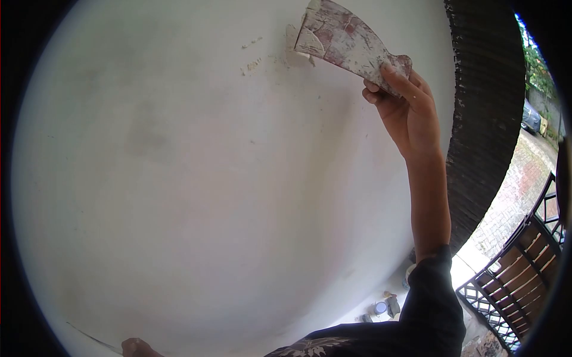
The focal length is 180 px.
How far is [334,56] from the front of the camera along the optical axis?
140 mm

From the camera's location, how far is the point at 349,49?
13.7cm

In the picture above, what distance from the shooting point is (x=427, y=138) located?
0.487ft

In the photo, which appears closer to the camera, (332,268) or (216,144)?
(216,144)

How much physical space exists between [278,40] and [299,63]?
3.3cm

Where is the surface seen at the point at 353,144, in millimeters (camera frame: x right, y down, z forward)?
(90, -55, 251)

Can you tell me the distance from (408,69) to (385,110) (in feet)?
0.206

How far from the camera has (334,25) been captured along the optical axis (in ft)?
0.404

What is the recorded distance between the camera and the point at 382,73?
14.6cm

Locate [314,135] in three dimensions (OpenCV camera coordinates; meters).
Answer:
(0.028, -0.055, 0.211)

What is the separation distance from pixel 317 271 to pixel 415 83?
38.2 centimetres

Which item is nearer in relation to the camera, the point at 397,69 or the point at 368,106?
the point at 397,69

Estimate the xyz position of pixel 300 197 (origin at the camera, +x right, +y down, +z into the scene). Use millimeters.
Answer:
(12, 19, 240)

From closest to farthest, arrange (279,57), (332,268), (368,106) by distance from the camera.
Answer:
1. (279,57)
2. (368,106)
3. (332,268)

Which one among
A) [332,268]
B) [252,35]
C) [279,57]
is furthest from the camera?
[332,268]

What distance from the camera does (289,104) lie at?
17.6 centimetres

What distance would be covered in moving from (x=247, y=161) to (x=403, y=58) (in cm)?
21.1

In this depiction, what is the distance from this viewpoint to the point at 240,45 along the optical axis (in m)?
0.124

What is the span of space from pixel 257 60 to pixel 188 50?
0.222ft

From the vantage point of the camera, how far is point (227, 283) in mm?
238

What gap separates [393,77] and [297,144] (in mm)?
131

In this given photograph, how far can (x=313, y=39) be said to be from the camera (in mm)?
130

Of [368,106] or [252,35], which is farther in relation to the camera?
[368,106]
